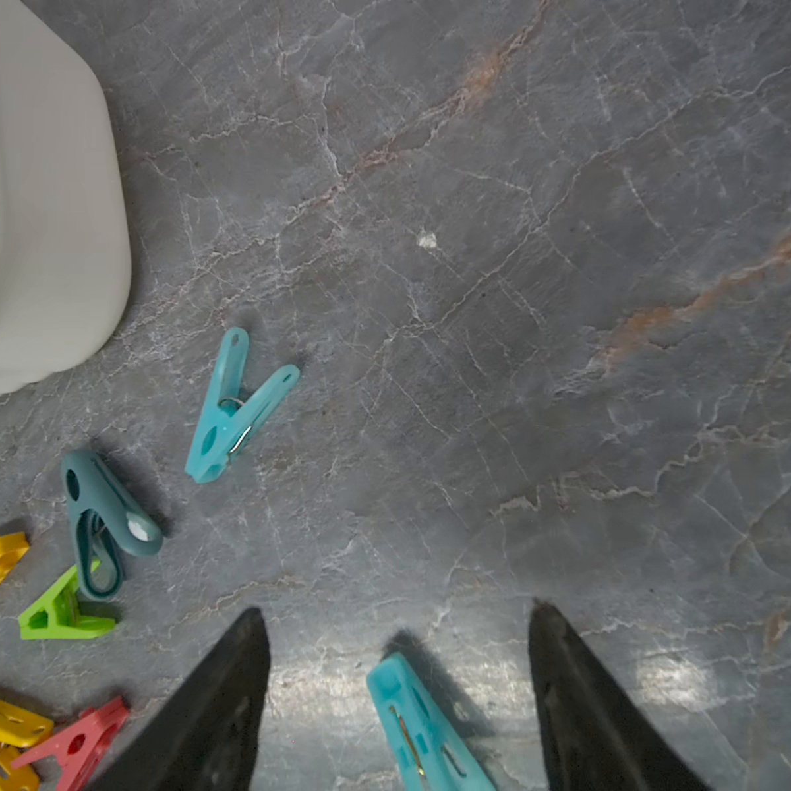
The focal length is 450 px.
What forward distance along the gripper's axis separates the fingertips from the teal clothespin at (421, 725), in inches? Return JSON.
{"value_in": 0.7}
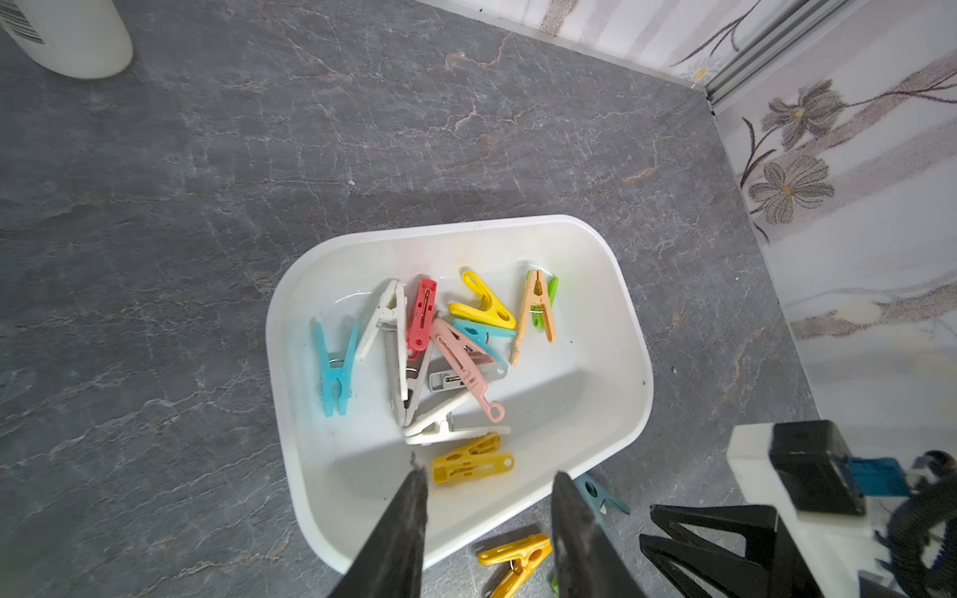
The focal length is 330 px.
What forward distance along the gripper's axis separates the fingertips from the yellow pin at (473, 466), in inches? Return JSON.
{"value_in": 3.5}
